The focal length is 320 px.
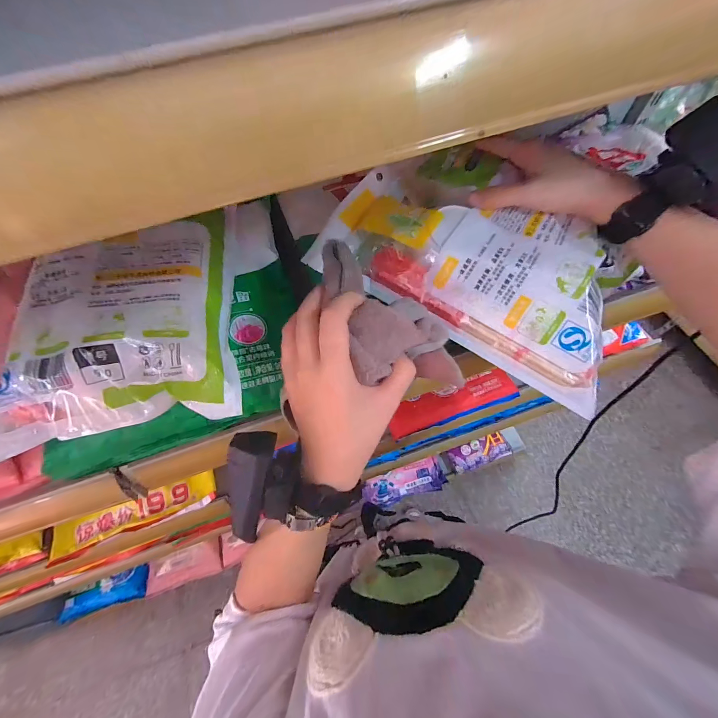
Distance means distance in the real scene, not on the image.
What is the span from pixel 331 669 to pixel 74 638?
1668mm

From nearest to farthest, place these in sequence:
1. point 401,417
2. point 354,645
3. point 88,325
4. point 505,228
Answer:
point 354,645 → point 88,325 → point 505,228 → point 401,417

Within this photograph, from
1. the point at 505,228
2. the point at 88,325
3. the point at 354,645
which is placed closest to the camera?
the point at 354,645

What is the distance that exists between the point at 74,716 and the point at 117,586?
0.440m

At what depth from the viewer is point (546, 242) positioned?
0.275 m

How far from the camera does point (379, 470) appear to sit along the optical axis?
0.816 meters

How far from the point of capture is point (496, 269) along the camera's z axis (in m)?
0.269

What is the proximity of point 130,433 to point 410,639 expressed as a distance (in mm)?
282

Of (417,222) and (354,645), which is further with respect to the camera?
(417,222)

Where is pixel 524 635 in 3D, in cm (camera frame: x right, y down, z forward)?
(10.8, 18.0, 20.7)

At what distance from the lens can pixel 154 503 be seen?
549mm

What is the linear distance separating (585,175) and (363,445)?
0.289 metres

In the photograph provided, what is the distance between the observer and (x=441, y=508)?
1322 mm

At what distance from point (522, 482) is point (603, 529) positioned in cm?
33.3

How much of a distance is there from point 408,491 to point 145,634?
3.534 ft

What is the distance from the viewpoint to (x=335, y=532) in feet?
2.095

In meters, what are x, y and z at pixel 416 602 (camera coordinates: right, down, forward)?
(0.044, 0.188, 0.245)

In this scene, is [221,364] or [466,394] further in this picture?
[466,394]

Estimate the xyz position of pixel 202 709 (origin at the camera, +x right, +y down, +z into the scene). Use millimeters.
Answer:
(-110, 246, 223)

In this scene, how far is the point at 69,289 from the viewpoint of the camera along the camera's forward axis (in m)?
0.256

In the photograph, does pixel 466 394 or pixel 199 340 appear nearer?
pixel 199 340

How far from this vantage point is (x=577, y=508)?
4.324 ft

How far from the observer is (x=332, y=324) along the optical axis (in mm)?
199
